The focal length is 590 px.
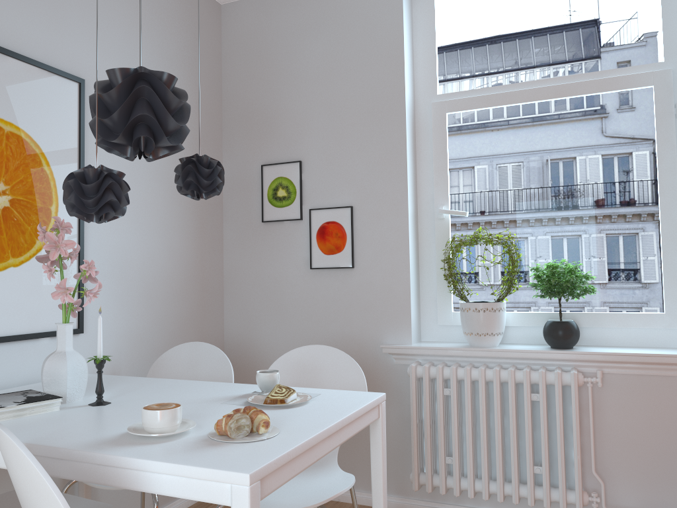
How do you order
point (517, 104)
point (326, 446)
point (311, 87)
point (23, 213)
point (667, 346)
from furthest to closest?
1. point (311, 87)
2. point (517, 104)
3. point (667, 346)
4. point (23, 213)
5. point (326, 446)

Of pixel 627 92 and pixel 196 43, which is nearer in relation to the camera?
pixel 627 92

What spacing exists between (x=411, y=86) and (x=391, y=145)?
36 cm

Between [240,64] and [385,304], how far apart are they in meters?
1.61

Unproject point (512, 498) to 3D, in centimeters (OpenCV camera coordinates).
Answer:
(83, 109, 255)

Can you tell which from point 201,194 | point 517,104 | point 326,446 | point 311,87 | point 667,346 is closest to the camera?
point 326,446

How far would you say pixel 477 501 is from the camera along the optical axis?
2735mm

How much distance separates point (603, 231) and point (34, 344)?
248cm

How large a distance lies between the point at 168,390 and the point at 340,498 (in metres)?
1.44

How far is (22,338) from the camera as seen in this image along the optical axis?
2.13 metres

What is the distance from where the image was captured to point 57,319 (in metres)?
2.28

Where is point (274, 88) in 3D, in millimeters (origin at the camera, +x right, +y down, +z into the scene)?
(-263, -887, 3280)

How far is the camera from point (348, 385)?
2273 millimetres

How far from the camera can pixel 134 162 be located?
8.94ft

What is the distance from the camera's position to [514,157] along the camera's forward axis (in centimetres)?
290

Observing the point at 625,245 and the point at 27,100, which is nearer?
the point at 27,100

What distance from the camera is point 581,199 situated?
9.07 ft

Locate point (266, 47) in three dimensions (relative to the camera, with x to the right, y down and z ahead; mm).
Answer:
(-306, -1127, 3310)

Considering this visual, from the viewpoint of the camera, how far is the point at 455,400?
105 inches

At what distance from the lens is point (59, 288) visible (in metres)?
1.82

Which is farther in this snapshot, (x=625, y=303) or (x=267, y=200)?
(x=267, y=200)

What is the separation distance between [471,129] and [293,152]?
0.95 metres

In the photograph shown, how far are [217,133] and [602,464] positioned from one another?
2547mm
